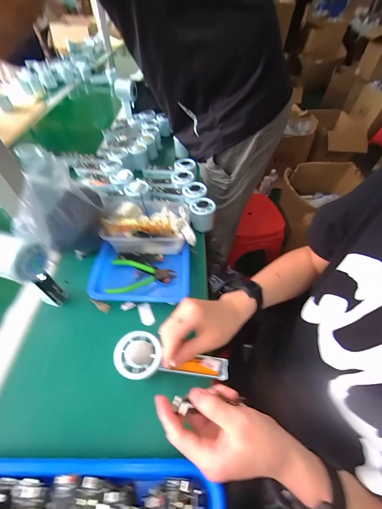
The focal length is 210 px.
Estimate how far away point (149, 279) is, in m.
0.381
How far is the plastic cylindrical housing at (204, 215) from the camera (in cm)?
48.6
